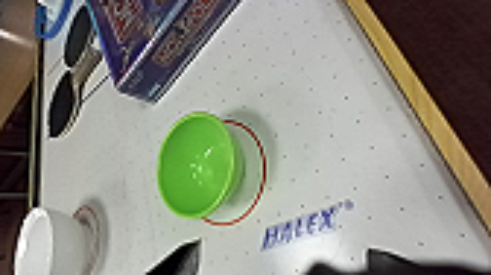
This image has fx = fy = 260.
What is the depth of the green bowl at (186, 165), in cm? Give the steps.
True span ≈ 9.0 cm
Edge pixels: (159, 165), (235, 165)
Span in pixels = 235 − 159 = 76 px
Distance from the camera = focal length × true span ÷ span in pixels = 260 × 9.0 ÷ 76 = 30.8 cm
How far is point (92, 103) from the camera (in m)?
0.557
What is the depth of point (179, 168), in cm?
31.6
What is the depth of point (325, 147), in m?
0.246
